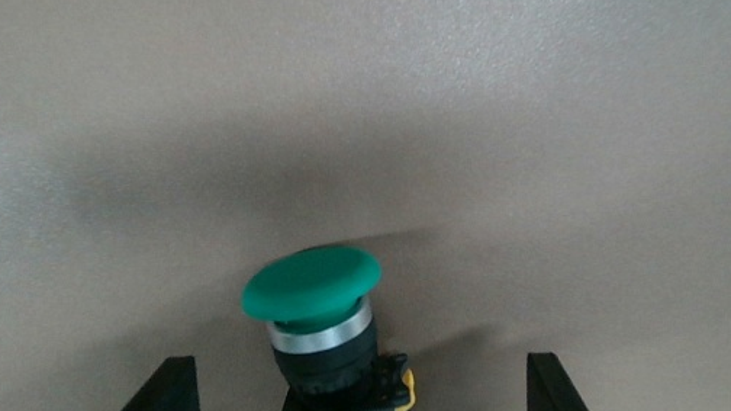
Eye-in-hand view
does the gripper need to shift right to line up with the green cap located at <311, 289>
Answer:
No
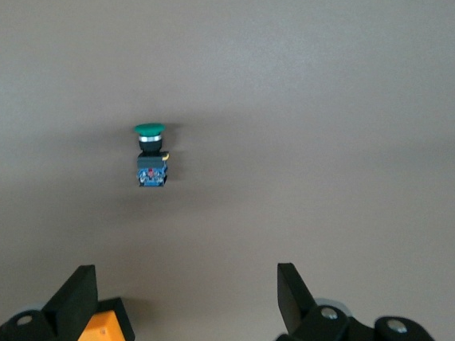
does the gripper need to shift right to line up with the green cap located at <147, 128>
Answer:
No
